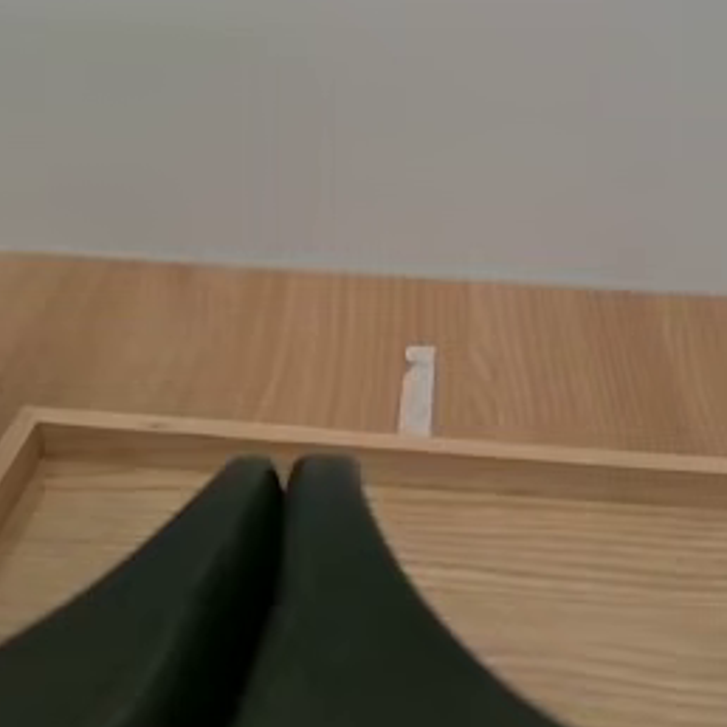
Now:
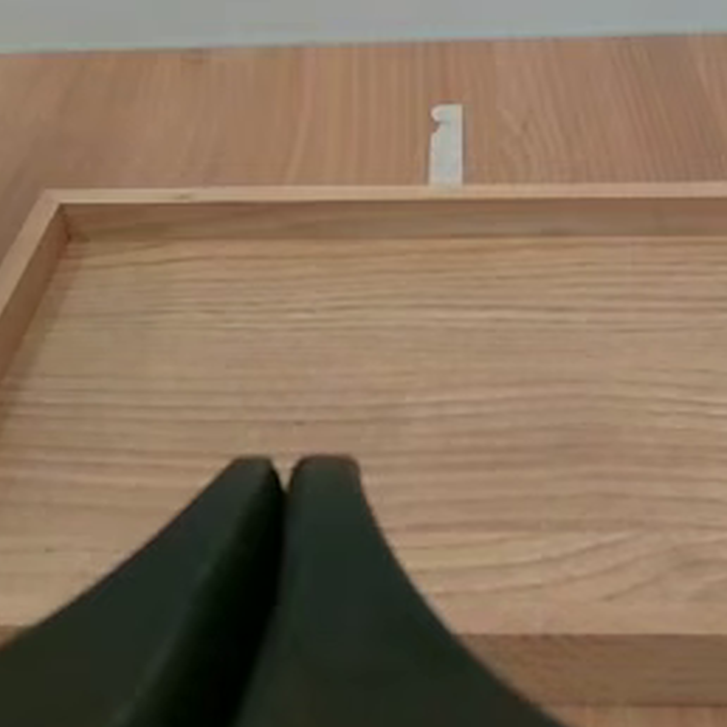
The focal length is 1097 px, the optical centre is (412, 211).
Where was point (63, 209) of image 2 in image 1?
[40, 428]
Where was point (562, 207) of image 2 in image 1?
[526, 468]
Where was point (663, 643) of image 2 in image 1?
out of view
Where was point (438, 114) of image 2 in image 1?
[411, 355]
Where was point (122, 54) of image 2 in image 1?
[111, 265]
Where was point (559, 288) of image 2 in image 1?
[518, 552]
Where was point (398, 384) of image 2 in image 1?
hidden
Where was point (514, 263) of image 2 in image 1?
[476, 521]
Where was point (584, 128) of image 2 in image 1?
[552, 382]
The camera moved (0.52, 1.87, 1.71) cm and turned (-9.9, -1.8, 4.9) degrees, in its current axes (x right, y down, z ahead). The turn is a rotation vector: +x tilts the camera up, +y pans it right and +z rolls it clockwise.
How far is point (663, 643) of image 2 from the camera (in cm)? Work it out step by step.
Same point in image 1: out of view, so can't triangulate
Depth by eye ≈ 21.6 cm
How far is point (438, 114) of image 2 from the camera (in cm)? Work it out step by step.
Same point in image 1: (411, 355)
Lens distortion: small
Without the rotation = (411, 355) rotated by (9.9, 1.8, -4.9) degrees = (450, 163)
Disparity in y = 163 - 114 = 49 px
Pixels from centre = 163 - 211 = -48 px
Depth = (focal length * move down - pixels from centre * move ahead) / disparity = (1097 * 1.87 - (-48) * 1.71) / 49 = (2051.39 - (-82.08)) / 49 = 2133.47 / 49 = 43.5 cm
